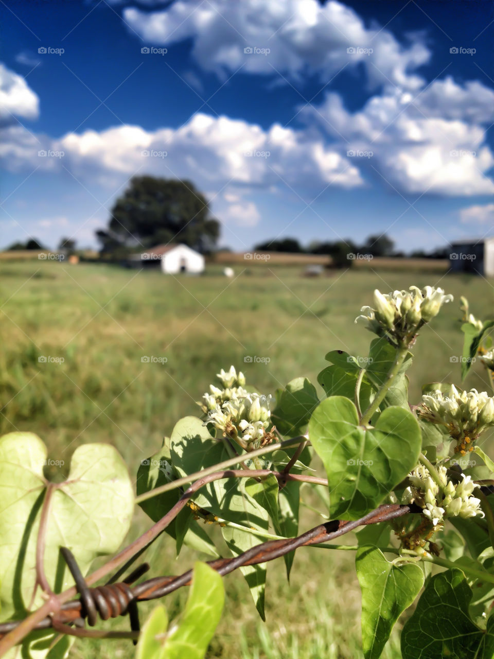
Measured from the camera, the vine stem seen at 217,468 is 18 cm away.
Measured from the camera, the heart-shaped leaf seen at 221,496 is 20 cm away.
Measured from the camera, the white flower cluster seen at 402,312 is 20 cm away.
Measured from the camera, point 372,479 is 18 cm away.
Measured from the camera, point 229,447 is 21 cm away.
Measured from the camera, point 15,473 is 18 cm away.
